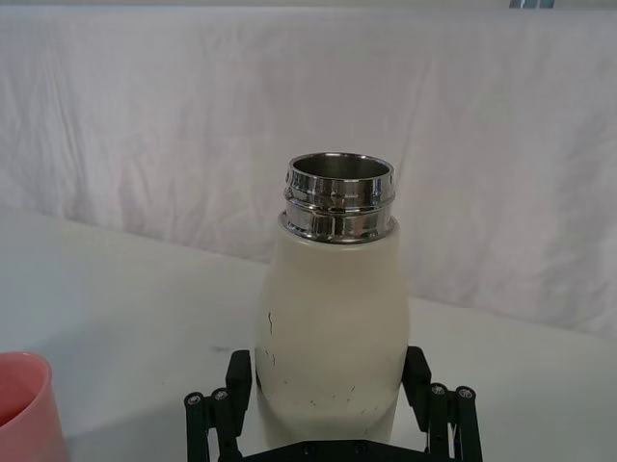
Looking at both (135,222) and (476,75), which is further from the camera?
(135,222)

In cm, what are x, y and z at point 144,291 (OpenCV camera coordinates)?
(-19.8, 6.4, 44.7)

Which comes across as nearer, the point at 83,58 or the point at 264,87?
the point at 264,87

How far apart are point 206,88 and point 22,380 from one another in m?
0.397

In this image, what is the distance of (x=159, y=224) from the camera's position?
0.631 meters

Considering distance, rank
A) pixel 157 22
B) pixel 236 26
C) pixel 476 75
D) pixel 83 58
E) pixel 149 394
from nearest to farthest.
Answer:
pixel 149 394 < pixel 476 75 < pixel 236 26 < pixel 157 22 < pixel 83 58

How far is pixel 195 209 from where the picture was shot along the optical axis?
594mm

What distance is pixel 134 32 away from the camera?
1.676 ft

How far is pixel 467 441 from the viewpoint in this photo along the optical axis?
0.135 metres

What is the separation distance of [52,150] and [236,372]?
671 millimetres

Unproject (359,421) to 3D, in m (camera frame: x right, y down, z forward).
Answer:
(0.019, 0.074, 0.151)

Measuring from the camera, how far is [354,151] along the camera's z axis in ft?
1.539

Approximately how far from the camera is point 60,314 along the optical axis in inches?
15.91

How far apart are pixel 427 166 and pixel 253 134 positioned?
23.1 cm

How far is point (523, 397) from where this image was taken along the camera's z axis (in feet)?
1.060

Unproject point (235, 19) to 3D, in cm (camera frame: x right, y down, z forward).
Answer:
(-9.3, -26.7, 46.2)

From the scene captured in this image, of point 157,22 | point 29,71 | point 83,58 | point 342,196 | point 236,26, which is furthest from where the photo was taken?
point 29,71

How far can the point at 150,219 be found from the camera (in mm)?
633

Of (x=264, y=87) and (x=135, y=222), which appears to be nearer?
(x=264, y=87)

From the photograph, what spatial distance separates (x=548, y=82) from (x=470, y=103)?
7.3 centimetres

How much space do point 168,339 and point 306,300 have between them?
0.944 feet

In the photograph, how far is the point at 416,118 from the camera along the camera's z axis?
430 millimetres

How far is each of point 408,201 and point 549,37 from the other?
0.704 ft
